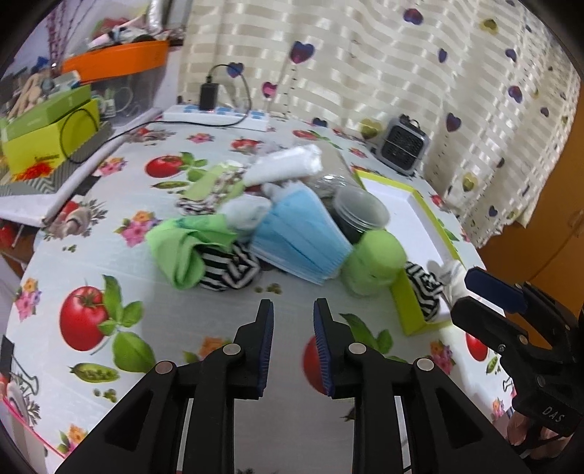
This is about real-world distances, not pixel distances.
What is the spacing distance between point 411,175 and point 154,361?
0.685m

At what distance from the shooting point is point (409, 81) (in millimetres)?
446

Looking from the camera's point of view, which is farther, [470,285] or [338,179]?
[338,179]

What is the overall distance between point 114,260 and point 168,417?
0.205 m

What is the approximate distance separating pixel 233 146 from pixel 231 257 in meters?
0.279

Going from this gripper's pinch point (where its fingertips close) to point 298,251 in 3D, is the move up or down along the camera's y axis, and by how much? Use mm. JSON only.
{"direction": "up", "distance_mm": 32}

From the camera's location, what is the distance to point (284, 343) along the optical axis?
0.184 metres

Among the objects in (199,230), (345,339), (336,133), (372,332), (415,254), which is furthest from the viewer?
(336,133)

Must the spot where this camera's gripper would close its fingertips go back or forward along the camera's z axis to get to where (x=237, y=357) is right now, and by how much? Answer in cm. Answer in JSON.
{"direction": "back", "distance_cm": 5.6}

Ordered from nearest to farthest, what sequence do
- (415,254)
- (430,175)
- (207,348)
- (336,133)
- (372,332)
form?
(207,348), (372,332), (415,254), (336,133), (430,175)

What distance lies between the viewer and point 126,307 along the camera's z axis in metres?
0.159

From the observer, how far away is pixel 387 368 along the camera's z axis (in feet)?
0.215

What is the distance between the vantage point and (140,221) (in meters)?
0.222

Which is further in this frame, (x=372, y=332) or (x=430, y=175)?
(x=430, y=175)

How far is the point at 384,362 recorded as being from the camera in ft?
0.227

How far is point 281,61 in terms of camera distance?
42.8 cm

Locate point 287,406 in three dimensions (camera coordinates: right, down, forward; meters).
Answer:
(-0.003, 0.127, 0.147)

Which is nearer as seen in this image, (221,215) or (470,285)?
(470,285)

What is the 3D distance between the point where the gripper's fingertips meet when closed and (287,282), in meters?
0.095

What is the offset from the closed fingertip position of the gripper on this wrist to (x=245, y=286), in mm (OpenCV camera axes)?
(-41, -1, 65)

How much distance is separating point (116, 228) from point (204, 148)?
0.222 m

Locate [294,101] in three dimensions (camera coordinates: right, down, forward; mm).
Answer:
(8, -403, 526)

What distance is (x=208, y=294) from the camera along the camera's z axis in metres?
0.195

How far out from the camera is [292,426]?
13.6 centimetres

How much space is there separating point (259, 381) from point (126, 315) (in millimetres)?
161

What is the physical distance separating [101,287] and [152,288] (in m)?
0.060

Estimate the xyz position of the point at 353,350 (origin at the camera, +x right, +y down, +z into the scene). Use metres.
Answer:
(0.023, 0.039, 0.076)
